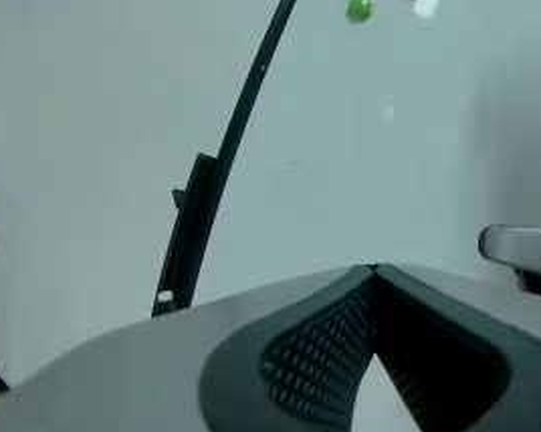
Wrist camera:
[request] Let me know whether the spot at pixel (424, 253) is farther from the camera than 70 centimeters. Yes or no?
[reply] No.
[request] which one closer to camera, the spot at pixel (116, 105) or the spot at pixel (313, 267)? Use a full sentence.
[reply] The nearer to the camera, of the spot at pixel (116, 105) and the spot at pixel (313, 267), is the spot at pixel (313, 267).
[request] The spot at pixel (150, 43) — depth? Use a full sentence.
[reply] The z-distance from the camera to the spot at pixel (150, 43) is 38.1 centimeters.
